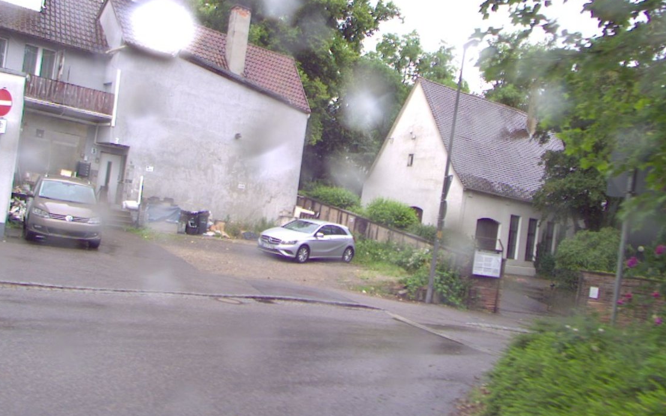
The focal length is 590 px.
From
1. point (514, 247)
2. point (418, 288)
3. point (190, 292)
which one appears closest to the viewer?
point (190, 292)

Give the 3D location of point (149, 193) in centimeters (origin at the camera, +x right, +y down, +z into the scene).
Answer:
(-793, -57, 2527)

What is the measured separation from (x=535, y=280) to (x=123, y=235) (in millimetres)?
20846

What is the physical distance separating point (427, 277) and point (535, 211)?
1481 cm

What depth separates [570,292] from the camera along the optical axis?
2307cm

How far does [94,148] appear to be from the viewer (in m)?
25.1

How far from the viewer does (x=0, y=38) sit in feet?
75.1

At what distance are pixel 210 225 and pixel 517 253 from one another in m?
17.2

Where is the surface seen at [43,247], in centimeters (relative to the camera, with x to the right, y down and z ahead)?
(-714, 94, 1429)

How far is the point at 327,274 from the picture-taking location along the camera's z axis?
18.7m

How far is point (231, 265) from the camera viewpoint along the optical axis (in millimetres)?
17272

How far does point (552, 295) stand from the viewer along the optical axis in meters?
23.7

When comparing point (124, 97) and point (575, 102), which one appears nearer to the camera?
point (575, 102)

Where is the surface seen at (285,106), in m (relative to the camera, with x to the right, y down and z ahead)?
(-2.32, -4.65, 28.46)

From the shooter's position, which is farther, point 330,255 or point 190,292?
point 330,255

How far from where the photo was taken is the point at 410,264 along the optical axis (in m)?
21.0

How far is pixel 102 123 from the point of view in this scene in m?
24.9

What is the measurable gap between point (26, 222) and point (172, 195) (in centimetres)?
922

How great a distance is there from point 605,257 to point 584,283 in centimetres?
153

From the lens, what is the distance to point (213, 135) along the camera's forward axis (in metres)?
26.7

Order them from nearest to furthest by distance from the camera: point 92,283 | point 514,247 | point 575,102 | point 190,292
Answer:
point 575,102 → point 92,283 → point 190,292 → point 514,247

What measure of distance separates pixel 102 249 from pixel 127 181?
9.65m

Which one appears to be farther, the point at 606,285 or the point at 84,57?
the point at 84,57
